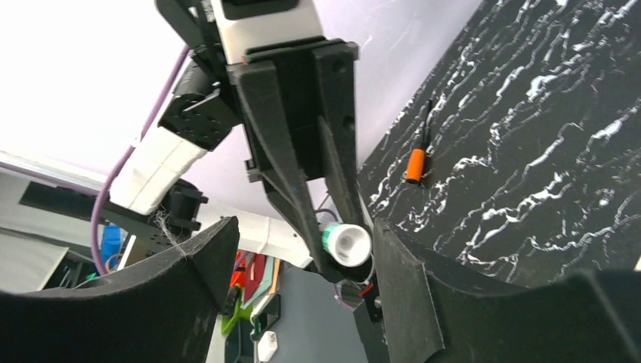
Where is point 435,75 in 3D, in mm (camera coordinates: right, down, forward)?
(236, -227, 677)

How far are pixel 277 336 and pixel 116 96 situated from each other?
0.695 m

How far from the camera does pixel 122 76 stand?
2.166 feet

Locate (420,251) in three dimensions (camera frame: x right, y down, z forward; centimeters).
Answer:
(3.0, 2.0, 9.9)

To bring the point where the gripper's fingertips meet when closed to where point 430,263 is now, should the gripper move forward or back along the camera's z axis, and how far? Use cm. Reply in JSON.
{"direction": "back", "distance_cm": 6.2}

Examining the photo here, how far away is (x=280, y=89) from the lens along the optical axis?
0.640ft

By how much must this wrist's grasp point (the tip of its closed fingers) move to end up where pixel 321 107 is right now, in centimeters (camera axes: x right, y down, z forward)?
(0.8, -6.3, 4.4)

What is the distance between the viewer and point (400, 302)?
97 millimetres

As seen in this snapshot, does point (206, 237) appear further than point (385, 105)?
No

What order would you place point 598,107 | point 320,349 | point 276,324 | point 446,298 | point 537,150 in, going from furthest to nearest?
point 276,324
point 320,349
point 537,150
point 598,107
point 446,298

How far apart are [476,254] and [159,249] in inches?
17.50

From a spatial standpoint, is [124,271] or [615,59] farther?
[615,59]

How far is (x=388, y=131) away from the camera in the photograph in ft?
2.473

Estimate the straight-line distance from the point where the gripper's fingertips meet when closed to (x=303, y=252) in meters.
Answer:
0.403

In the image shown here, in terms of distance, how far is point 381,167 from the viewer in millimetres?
729

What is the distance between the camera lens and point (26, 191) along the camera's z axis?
0.822m

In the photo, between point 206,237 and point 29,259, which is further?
point 29,259

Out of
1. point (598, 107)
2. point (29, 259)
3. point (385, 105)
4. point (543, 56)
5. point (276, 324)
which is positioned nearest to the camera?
point (598, 107)

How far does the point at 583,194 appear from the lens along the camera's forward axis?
0.359m

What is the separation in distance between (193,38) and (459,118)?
0.467 m

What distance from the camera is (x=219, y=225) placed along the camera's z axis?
0.127m

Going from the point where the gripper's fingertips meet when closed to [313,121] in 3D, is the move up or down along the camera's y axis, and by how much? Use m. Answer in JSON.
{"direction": "up", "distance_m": 0.059}

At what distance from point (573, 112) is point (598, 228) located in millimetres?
151

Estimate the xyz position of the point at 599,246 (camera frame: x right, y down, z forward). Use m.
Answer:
(0.283, 0.063, 0.330)

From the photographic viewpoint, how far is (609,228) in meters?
0.328

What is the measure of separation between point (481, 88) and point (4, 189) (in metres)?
3.660

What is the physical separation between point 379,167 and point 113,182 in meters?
0.512
